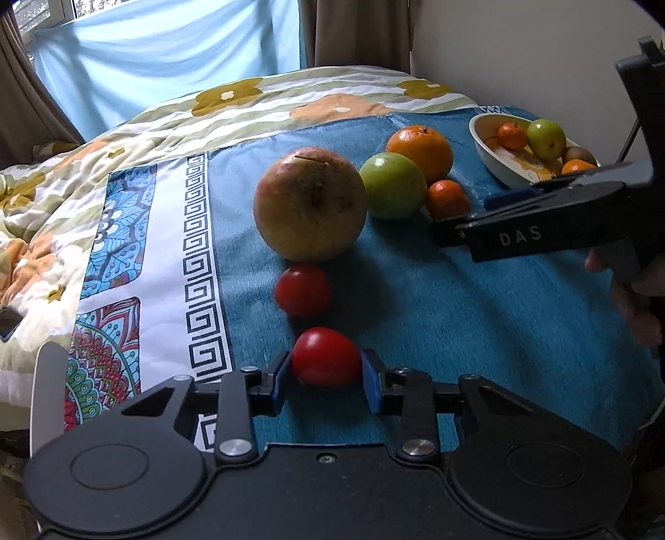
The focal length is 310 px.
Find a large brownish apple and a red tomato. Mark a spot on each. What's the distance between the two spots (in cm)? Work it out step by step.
Large brownish apple: pixel (310, 204), depth ≈ 17.1 cm
Red tomato: pixel (326, 356), depth ≈ 13.9 cm
Offset in the image plane ≈ 7.9 cm
Depth offset = 17.1 − 13.9 = 3.2 cm
Distance = √(offset in the image plane² + depth offset²) = √(7.9² + 3.2²) = 8.5 cm
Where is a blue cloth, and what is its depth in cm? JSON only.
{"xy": [478, 316], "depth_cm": 18.1}
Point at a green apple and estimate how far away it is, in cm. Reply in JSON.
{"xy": [393, 185], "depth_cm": 20.5}
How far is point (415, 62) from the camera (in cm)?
119.6
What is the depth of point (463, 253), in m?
0.21
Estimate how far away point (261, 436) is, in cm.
14.6
